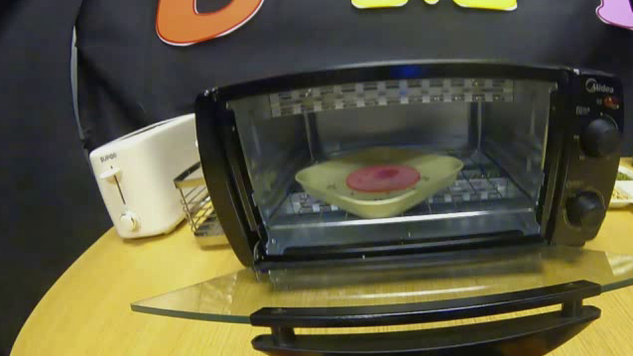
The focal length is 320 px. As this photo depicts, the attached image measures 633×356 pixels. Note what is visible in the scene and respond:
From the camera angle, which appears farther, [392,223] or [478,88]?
[392,223]

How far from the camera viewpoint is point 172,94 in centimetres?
62.1

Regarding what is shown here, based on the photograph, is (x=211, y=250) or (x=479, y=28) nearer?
(x=211, y=250)

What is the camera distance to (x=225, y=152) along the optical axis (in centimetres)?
23.8

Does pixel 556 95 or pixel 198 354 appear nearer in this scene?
pixel 556 95

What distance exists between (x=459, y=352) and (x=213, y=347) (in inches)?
8.14

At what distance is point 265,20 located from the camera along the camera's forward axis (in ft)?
1.831

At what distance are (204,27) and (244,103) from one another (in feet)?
1.637

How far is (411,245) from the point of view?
9.59 inches

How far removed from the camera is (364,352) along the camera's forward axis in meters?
0.081

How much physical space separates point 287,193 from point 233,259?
0.100 m

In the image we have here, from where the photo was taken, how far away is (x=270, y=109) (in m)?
0.245

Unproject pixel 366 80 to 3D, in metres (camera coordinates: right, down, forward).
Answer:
(0.029, -0.072, 0.198)

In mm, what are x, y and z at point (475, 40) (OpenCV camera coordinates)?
(275, -315, 502)

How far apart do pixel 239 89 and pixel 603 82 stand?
0.850ft

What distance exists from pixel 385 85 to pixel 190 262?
0.974ft

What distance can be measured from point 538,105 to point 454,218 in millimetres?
135

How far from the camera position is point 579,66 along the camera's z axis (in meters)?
0.457

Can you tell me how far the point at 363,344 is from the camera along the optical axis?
0.280ft

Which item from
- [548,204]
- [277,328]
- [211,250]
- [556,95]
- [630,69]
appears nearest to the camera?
[277,328]

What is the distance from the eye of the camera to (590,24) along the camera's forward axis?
415 millimetres

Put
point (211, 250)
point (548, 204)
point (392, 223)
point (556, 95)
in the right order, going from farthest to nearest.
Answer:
point (211, 250) > point (392, 223) > point (548, 204) > point (556, 95)

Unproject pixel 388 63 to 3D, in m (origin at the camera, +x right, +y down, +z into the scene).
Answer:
(0.041, -0.085, 0.191)
